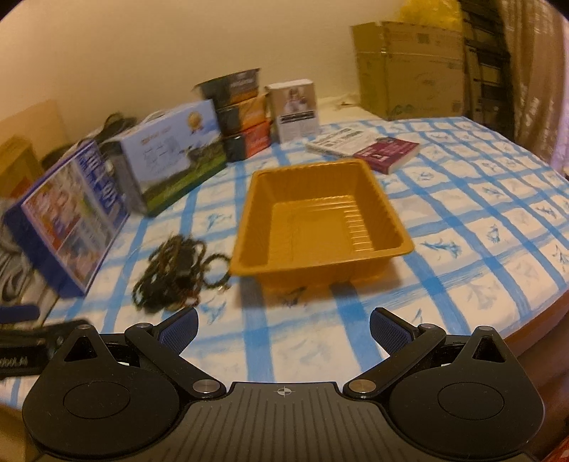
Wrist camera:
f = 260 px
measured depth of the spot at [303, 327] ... 29.7 centimeters
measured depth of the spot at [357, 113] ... 99.3 centimeters
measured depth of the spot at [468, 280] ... 29.5 centimeters
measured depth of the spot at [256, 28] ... 96.2 centimeters
